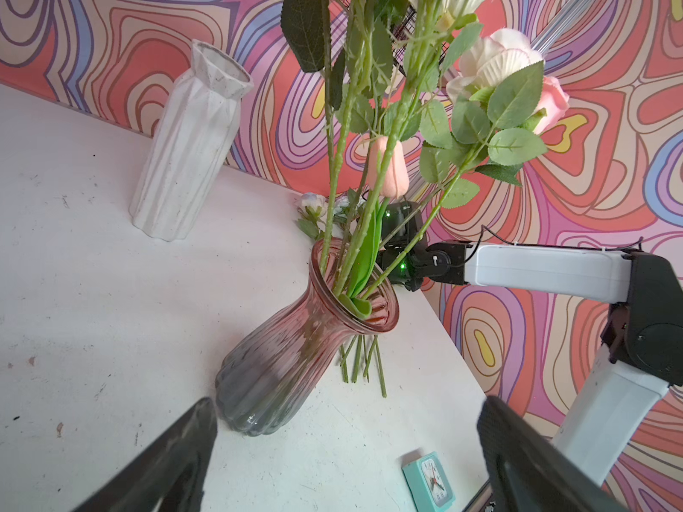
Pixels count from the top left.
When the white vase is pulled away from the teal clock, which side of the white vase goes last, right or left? Right.
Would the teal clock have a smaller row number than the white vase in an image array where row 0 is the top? No.
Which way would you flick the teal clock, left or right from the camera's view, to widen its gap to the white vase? Right.
